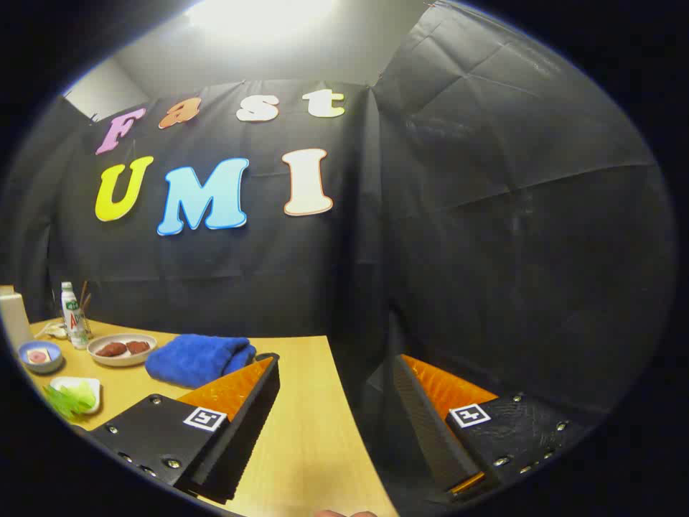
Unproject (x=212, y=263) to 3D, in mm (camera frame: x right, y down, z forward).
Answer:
(-429, 19, 669)

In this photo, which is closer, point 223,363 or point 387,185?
point 223,363

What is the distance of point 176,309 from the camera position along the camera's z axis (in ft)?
2.027

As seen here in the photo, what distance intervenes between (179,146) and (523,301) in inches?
49.02

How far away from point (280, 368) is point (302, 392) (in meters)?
0.113

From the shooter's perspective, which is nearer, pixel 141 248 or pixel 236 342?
pixel 236 342

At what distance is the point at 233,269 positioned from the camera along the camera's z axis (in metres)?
0.686

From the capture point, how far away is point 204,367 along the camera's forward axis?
28.6 centimetres

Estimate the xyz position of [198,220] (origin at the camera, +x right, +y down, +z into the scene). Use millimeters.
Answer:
(-498, -154, 668)

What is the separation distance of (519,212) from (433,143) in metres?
0.349

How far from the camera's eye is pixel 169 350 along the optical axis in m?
0.308

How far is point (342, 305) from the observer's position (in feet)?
2.549

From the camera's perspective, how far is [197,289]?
2.124ft

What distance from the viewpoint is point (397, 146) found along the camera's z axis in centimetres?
68.6

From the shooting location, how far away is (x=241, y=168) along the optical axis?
2.348 feet

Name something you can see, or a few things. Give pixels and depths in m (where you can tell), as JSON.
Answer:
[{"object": "folded blue towel", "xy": [199, 357], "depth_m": 0.305}, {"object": "green-and-white bottle", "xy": [71, 315]}, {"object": "small white square tray", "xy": [95, 388]}, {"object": "white container", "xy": [13, 316]}, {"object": "wooden table", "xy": [303, 431], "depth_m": 0.206}, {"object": "small blue bowl", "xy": [41, 355]}]

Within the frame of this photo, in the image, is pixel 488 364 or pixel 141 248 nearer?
pixel 488 364

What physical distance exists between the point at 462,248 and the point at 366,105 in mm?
836
